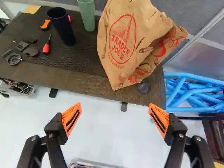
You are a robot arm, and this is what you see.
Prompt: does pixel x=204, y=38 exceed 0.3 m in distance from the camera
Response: Yes.

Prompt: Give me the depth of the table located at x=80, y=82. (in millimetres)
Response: 443 mm.

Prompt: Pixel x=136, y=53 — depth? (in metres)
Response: Somewhere near 0.230 m.

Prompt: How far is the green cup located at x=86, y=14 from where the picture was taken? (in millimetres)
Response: 470 mm, roughly.

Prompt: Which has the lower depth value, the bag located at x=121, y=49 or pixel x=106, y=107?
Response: The bag located at x=121, y=49 is in front.

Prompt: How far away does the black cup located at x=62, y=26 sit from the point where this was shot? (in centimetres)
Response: Looks like 39.7 cm.

